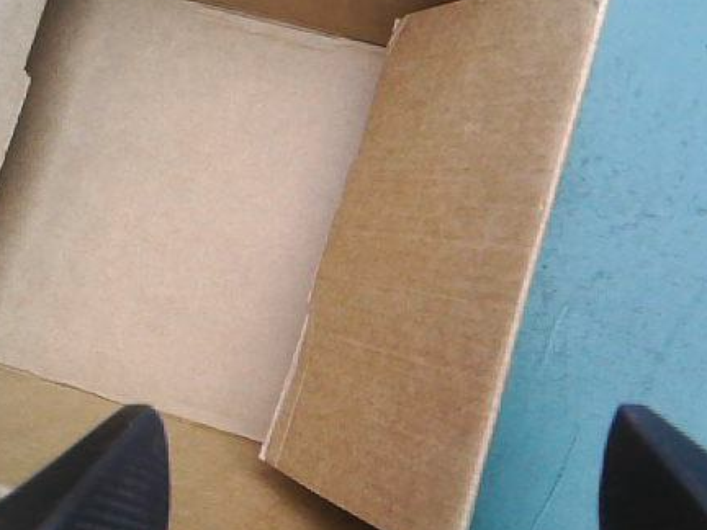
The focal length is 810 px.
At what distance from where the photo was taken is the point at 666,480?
0.097 metres

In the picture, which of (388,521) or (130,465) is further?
(388,521)

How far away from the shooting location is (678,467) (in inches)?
3.84

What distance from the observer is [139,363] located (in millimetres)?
348

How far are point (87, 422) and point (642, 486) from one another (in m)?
0.247

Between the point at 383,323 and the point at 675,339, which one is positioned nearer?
the point at 383,323

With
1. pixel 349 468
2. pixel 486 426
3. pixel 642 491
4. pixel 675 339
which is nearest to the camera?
pixel 642 491

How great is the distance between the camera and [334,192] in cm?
34.8

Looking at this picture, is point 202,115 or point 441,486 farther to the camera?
point 202,115

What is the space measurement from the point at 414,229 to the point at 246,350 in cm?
11.6

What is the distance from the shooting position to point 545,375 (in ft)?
1.074

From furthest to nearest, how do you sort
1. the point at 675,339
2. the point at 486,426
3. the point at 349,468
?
the point at 675,339 > the point at 349,468 > the point at 486,426

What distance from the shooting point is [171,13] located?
0.368m

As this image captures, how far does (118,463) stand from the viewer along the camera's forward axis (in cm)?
10.2

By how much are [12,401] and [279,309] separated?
0.107 m

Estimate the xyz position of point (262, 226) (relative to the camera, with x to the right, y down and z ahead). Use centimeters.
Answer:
(-3.9, -1.7, 35.0)

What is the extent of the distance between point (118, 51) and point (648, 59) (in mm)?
233

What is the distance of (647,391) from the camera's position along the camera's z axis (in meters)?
0.321

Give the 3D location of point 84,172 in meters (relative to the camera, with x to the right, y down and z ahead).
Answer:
(-0.119, -0.041, 0.362)

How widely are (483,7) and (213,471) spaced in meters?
0.183

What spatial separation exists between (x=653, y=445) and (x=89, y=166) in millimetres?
309

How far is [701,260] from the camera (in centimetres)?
32.6

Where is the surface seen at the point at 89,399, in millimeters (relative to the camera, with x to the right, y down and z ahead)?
(-109, 56, 339)
